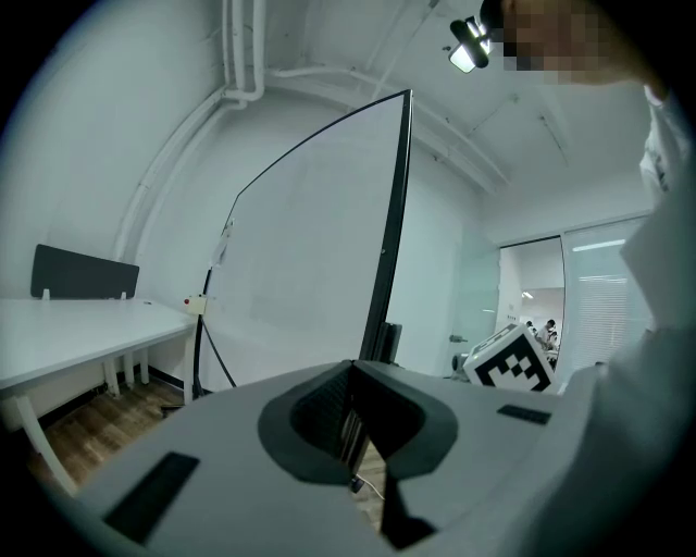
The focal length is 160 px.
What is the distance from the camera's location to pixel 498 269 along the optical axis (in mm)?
1761

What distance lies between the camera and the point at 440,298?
1679 millimetres

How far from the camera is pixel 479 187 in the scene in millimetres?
2095

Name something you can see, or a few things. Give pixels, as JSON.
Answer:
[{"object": "long white desk", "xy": [75, 321]}, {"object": "whiteboard", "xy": [305, 261]}]

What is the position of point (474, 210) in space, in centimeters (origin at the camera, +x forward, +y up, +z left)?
(205.1, 102.6, -192.4)

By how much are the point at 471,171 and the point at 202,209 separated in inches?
126.01

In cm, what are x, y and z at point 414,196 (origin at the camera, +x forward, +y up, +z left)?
(171.6, 94.1, -76.4)

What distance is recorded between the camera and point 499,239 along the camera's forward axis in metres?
1.790

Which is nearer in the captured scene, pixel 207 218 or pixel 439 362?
pixel 207 218

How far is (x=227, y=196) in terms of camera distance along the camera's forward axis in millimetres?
1170

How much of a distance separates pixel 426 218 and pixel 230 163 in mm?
2145

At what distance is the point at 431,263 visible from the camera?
167.9 cm

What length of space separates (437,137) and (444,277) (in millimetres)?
1791

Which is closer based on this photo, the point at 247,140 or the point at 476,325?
the point at 247,140

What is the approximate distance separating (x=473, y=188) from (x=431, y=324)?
2.352 meters

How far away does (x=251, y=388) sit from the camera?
0.068m

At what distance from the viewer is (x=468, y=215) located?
1.978 meters
